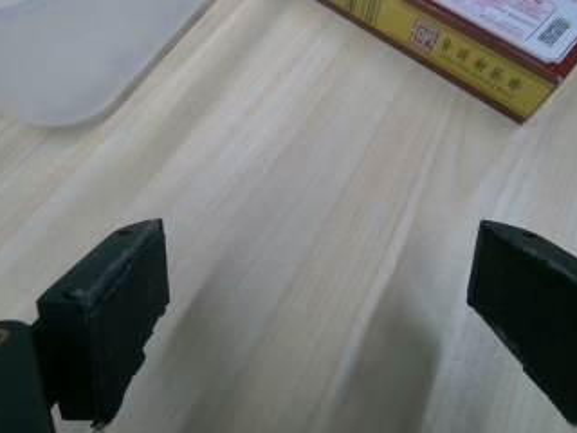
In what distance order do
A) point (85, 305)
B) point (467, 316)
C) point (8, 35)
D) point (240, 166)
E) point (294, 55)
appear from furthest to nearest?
point (294, 55), point (240, 166), point (467, 316), point (8, 35), point (85, 305)

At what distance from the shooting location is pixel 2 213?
0.406 ft

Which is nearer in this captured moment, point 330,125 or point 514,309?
point 514,309

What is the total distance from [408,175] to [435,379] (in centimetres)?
6.6

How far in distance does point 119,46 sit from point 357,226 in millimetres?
97

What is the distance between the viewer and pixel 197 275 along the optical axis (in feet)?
0.388

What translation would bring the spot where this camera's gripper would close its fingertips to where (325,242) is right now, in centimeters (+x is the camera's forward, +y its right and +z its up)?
(1.2, 0.3, -0.1)

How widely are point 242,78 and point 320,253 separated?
0.258 ft

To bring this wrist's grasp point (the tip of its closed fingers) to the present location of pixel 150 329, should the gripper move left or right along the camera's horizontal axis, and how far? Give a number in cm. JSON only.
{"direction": "left", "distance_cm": 3.8}

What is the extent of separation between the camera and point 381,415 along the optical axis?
10.3 centimetres

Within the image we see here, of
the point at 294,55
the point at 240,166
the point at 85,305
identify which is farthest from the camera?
the point at 294,55

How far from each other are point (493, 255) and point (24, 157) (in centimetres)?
14.7

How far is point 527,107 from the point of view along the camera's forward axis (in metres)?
0.145

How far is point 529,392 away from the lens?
0.107 m

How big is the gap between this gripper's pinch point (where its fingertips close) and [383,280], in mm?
25

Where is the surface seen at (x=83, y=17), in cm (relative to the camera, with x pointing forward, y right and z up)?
(10.6, -5.6, 5.4)

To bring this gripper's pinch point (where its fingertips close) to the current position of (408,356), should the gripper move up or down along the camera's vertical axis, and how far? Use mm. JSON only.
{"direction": "down", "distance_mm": 32}

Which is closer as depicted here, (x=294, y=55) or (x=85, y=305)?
(x=85, y=305)

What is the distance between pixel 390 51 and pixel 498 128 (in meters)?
0.055

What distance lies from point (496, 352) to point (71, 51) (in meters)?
0.148

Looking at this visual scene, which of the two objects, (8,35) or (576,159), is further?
(576,159)

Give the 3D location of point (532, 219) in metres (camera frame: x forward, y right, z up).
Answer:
(0.132, 0.083, -0.001)

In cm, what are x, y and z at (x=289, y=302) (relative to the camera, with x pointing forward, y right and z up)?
(11.6, 0.0, -2.5)

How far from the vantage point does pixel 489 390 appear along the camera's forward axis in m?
0.107

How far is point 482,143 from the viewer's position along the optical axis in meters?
0.146

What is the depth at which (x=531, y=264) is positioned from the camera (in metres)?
0.075

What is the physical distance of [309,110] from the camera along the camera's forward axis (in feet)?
0.490
